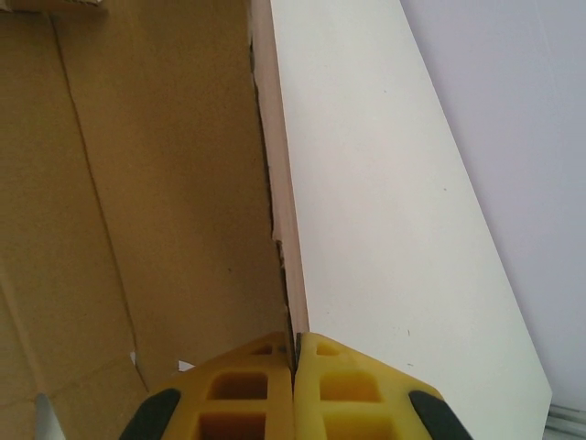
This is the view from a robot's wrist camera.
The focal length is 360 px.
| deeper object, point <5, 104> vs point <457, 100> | Point <457, 100> |
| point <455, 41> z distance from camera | 41.3cm |
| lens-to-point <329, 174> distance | 29.5cm |
